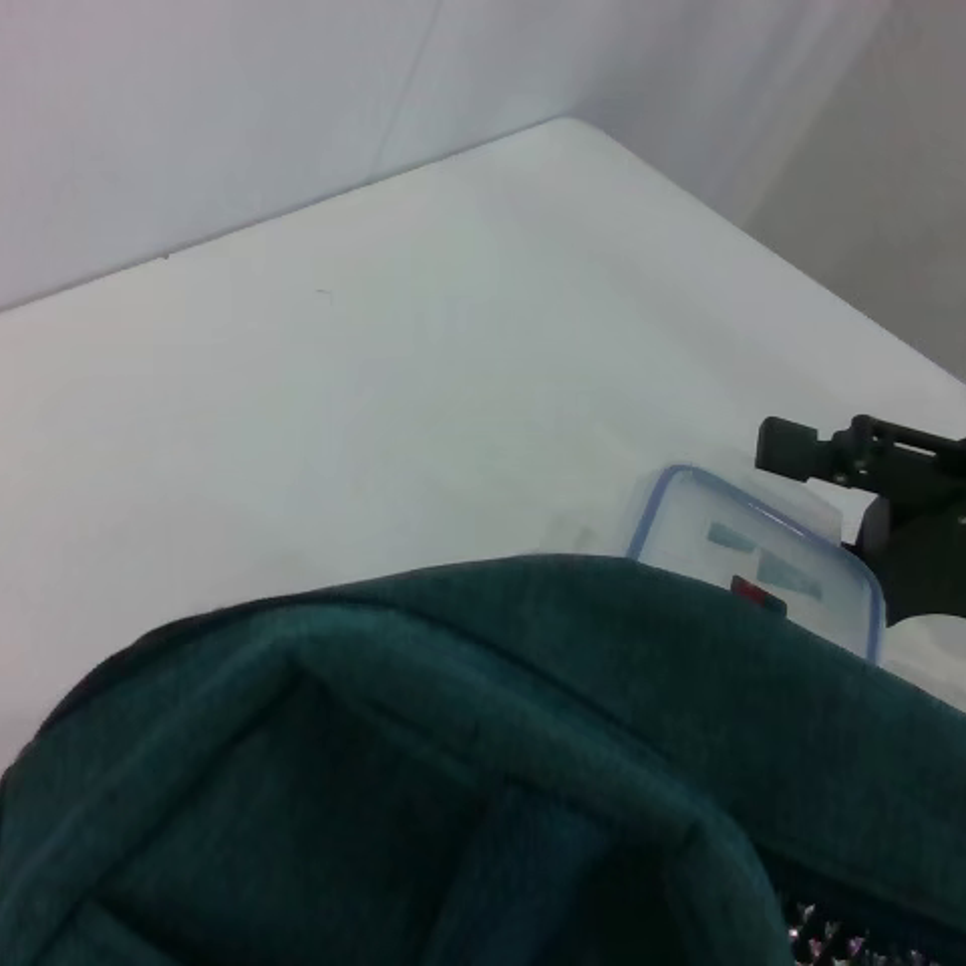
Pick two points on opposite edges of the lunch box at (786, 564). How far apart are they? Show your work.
Real size ≈ 11.6 cm
Endpoints: (644, 503), (884, 607)
Size in the image = √((884 − 644)² + (607 − 503)²) = 262 px
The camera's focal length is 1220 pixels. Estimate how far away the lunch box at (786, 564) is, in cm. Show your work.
Distance = focal length × real size / size in the image = 1220 × 11.6 / 262 = 54.0 cm
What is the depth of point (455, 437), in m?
0.50
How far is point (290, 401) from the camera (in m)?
0.47
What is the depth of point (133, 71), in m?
0.40
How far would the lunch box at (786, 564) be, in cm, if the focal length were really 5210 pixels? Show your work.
Distance = focal length × real size / size in the image = 5210 × 11.6 / 262 = 230.7 cm
